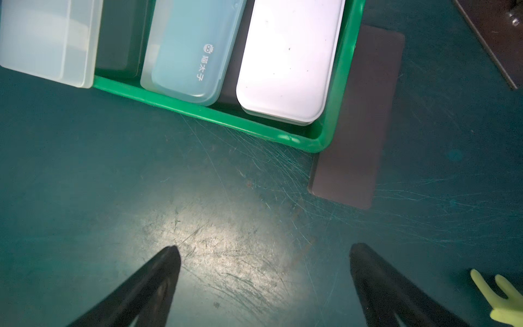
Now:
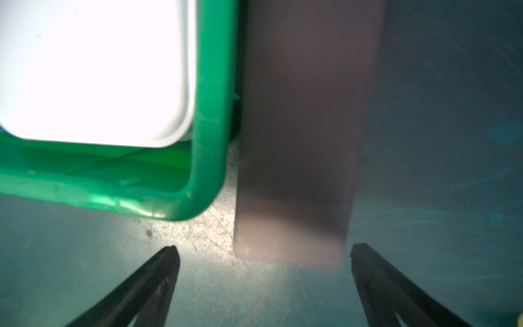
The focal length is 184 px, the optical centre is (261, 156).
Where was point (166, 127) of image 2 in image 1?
[309, 115]
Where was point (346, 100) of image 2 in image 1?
[375, 121]
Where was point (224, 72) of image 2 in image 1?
[339, 98]
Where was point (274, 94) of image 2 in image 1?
[342, 114]
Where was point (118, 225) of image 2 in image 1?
[230, 176]
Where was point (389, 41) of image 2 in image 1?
[394, 101]
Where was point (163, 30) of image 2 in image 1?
[316, 81]
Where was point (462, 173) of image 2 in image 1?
[432, 173]
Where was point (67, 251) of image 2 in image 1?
[192, 189]
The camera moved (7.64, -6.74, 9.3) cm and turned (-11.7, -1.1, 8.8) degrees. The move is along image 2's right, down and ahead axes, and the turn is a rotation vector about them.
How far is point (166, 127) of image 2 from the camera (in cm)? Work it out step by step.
In image 1: (309, 115)
Lens distortion: small
With the camera's turn undone = (309, 115) rotated by (11.7, 1.1, -8.8) degrees = (306, 65)
Shift in x = 306 - 166 = 140 px
Pixels from centre = 306 - 261 = 45 px
Depth = (focal length * move right - pixels from centre * move ahead) / shift = (184 * 7.64 - 45 * 9.3) / 140 = (1405.76 - 418.5) / 140 = 987.26 / 140 = 7.1 cm
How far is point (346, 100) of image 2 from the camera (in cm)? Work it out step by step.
In image 1: (375, 121)
Lens distortion: small
With the camera's turn undone = (375, 121) rotated by (11.7, 1.1, -8.8) degrees = (378, 60)
Shift in y = 60 - 100 = -40 px
Pixels from centre = 60 - 156 = -96 px
Depth = (focal length * move down - pixels from centre * move ahead) / shift = (184 * (-6.74) - (-96) * 9.3) / (-40) = (-1240.16 - (-892.8)) / (-40) = -347.36 / (-40) = 8.7 cm
